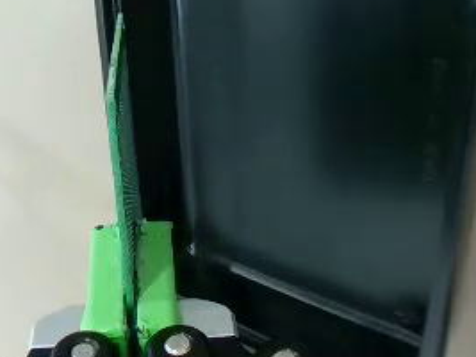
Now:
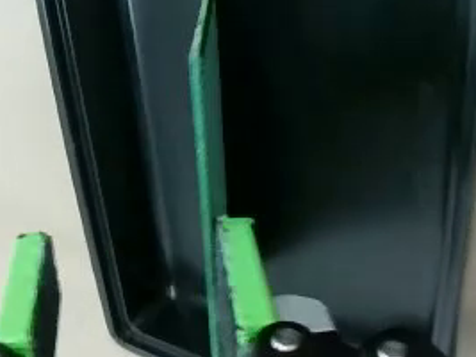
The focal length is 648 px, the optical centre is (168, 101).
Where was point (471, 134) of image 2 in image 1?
[473, 105]
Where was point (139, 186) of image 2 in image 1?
[170, 143]
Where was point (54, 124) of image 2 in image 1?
[96, 81]
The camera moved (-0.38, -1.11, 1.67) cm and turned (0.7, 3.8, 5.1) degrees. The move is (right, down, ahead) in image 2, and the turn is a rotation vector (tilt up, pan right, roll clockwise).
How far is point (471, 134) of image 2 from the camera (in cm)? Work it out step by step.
In image 1: (473, 105)
Lens distortion: too large to triangulate
Estimated depth ≈ 14.1 cm
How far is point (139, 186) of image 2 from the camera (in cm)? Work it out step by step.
In image 1: (170, 143)
Lens distortion: small
With the camera's turn undone = (170, 143) rotated by (-0.7, -3.8, -5.1) degrees = (131, 153)
Shift in y = 153 − 186 = -33 px
Pixels from centre = 153 − 101 = 52 px
Depth = (focal length × move down − pixels from centre × move ahead) / shift = (648 × (-1.11) − 52 × 1.67) / (-33) = (-719.28 − 86.84) / (-33) = -806.12 / (-33) = 24.4 cm
